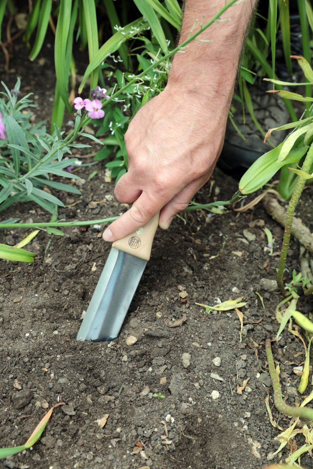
Operator: What's the range from the camera to the wilted leaf on soil @ 225,305?
Robot: It's about 0.669 meters away.
Operator: How far off is the hori hori trowel @ 117,284 from whoever took this picture?
Robot: About 0.631 meters.
Operator: Depth of the surface at 71,400 from the viewer?
Robot: About 0.591 meters from the camera.
Operator: How far do you reckon the surface at 71,400 is from the surface at 60,369?
Robot: Approximately 0.031 meters.
Operator: what's the real distance the hori hori trowel @ 117,284 to the wilted leaf on soil @ 225,305
Robot: That's roughly 0.114 meters.
